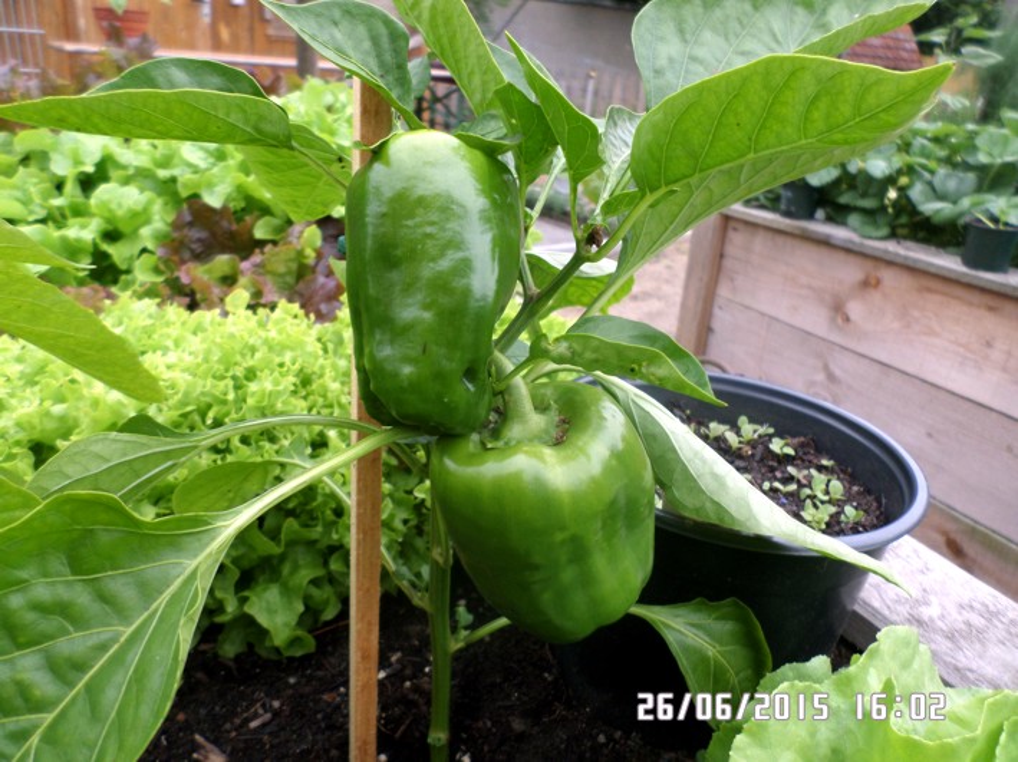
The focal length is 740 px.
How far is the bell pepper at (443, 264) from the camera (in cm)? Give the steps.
Edges: (432, 129), (432, 433)
Actual span ≈ 11.3 cm
Apparent span = 433 − 129 = 304 px
Distance from the camera = focal length × actual span / apparent span = 740 × 11.3 / 304 = 27.5 cm
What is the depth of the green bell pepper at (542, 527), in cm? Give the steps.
Edges: (553, 381), (553, 643)
Actual span ≈ 10.2 cm
Apparent span = 643 − 381 = 262 px
Distance from the camera = focal length × actual span / apparent span = 740 × 10.2 / 262 = 28.8 cm
